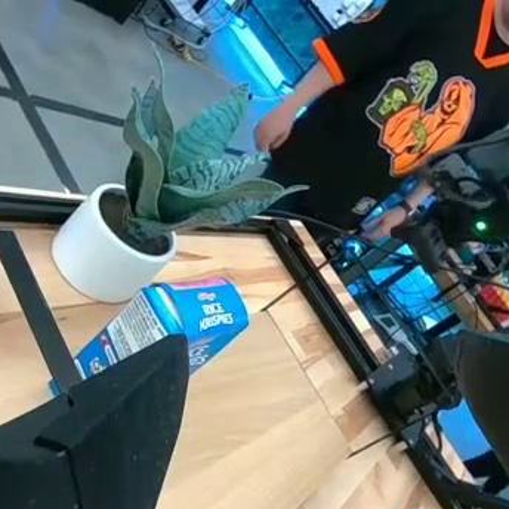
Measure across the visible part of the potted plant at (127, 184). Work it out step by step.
True size ≈ 21.0 cm
Endpoints: (62, 226), (245, 110)
Apparent size = sqrt((245 - 62)^2 + (226 - 110)^2) = 217 px
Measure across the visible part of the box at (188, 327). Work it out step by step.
True size ≈ 9.4 cm
Endpoints: (97, 336), (247, 322)
Apparent size = sqrt((247 - 97)^2 + (336 - 322)^2) = 151 px
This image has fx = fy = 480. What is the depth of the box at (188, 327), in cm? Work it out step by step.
Distance = focal length * true size / apparent size = 480 * 9.4 / 151 = 29.9 cm
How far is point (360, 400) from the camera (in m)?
0.739
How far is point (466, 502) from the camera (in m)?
0.725
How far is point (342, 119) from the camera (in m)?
1.005
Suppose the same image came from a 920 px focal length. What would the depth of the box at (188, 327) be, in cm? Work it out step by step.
Distance = focal length * true size / apparent size = 920 * 9.4 / 151 = 57.3 cm
